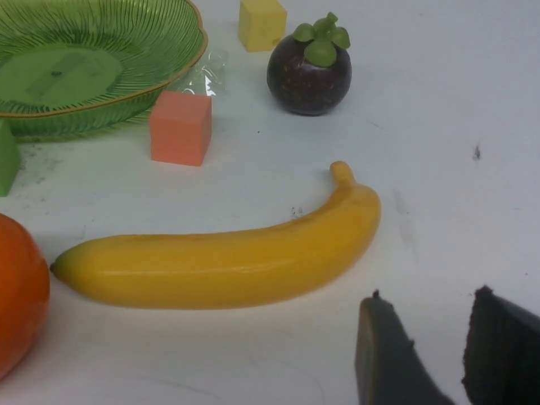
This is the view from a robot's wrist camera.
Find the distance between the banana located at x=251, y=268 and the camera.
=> 10.0 inches
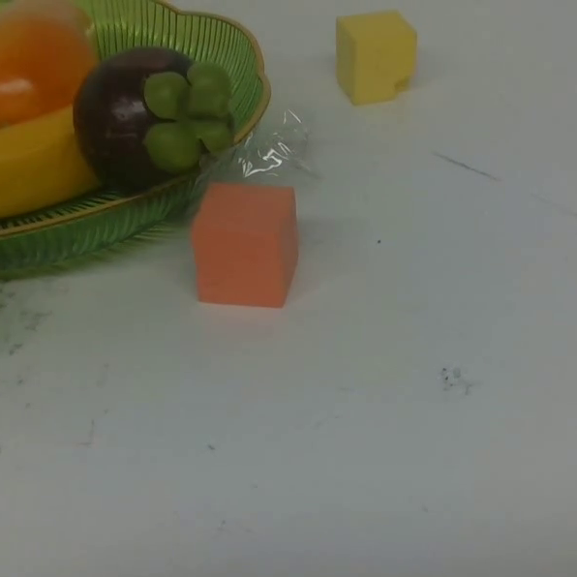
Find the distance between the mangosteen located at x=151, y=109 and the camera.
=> 14.0 inches
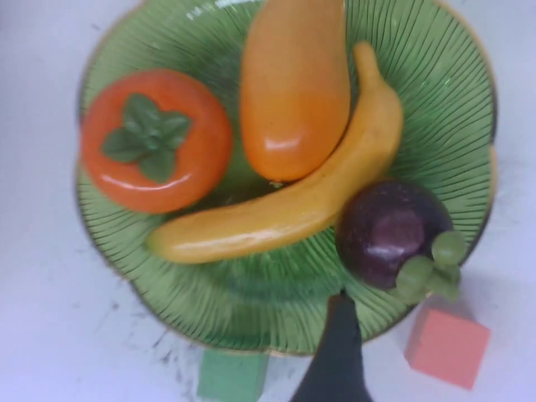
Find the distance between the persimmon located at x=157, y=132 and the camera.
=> 11.5 inches
